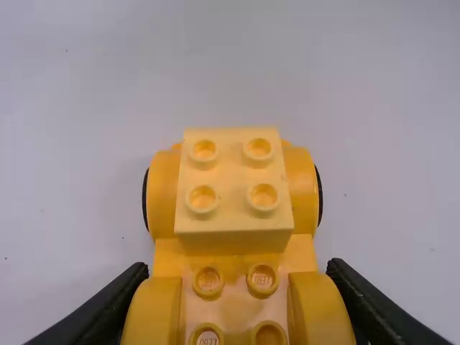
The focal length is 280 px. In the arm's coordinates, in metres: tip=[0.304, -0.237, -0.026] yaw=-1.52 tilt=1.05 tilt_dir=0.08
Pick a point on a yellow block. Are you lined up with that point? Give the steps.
Yellow block: at (233, 210)
Spot straight below the gripper: (237, 277)
Gap right in the picture ≈ 0.002 m
Gap up in the picture ≈ 0.011 m
Picture right, in the arm's axes = (cos(yaw), sin(yaw)) = (cos(-1.52), sin(-1.52)) = (0.051, -0.999)
Picture up, in the arm's axes = (-sin(yaw), cos(yaw)) = (0.999, 0.051)
Move = gap right * picture right + gap up * picture up = 0.002 * (0.051, -0.999) + 0.011 * (0.999, 0.051) = (0.011, -0.001) m
New position = tip + move = (0.304, -0.237) + (0.011, -0.001) = (0.315, -0.238) m
Distance to move = sqrt(0.011^2 + (-0.001)^2) = 0.011 m
Lined up (within 0.02 m)? 0.011 < 0.02, so yes
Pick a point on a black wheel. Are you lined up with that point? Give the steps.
Black wheel: at (144, 208)
Spot straight below the gripper: (237, 277)
Gap right in the picture ≈ -0.031 m
Gap up in the picture ≈ 0.021 m
Picture right, in the arm's axes = (cos(yaw), sin(yaw)) = (cos(-1.52), sin(-1.52)) = (0.051, -0.999)
Picture up, in the arm's axes = (-sin(yaw), cos(yaw)) = (0.999, 0.051)
Move = gap right * picture right + gap up * picture up = -0.031 * (0.051, -0.999) + 0.021 * (0.999, 0.051) = (0.019, 0.032) m
New position = tip + move = (0.304, -0.237) + (0.019, 0.032) = (0.323, -0.205) m
Distance to move = sqrt(0.019^2 + 0.032^2) = 0.037 m
Lined up (within 0.02 m)? 0.037 >= 0.02, so no
